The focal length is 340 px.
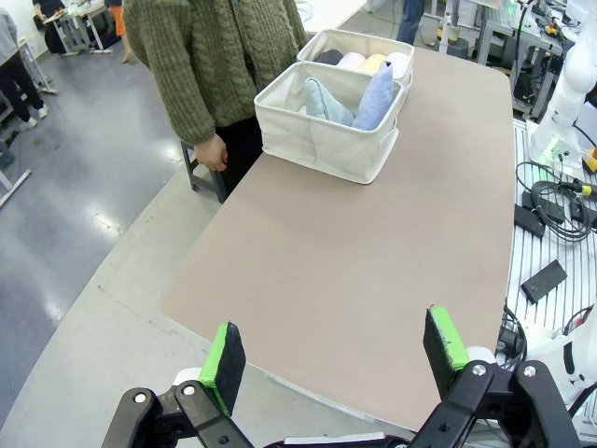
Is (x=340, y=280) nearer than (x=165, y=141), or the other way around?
(x=340, y=280)

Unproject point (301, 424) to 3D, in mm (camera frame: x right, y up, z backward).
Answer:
(20, -763, -1165)

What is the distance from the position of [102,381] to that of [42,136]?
2.60 meters

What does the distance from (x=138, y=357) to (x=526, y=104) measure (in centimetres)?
306.7

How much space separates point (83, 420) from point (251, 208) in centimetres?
140.2

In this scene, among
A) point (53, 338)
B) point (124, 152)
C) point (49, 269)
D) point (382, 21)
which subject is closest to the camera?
point (53, 338)

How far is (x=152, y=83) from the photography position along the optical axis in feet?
9.41

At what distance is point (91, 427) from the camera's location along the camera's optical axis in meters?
1.17

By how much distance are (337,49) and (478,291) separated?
2.604ft

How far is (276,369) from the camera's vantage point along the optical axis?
50.6cm

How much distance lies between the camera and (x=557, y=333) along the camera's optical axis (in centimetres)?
59.3

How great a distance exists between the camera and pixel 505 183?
68.7cm

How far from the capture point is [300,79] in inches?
31.84

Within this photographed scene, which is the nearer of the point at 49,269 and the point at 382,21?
the point at 49,269

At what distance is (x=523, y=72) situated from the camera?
2086 millimetres

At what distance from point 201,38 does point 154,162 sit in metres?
1.65

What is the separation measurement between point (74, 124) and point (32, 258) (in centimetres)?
149.5

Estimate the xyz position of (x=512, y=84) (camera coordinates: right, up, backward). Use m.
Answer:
(1.621, 1.076, -2.012)

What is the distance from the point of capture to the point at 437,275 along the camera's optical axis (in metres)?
0.58

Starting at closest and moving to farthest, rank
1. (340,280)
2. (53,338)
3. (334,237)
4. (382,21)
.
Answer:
1. (340,280)
2. (334,237)
3. (53,338)
4. (382,21)

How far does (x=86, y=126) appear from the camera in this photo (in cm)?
256.2

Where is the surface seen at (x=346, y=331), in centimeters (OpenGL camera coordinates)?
(8.2, -17.0, -53.4)

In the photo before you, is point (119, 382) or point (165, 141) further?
point (165, 141)
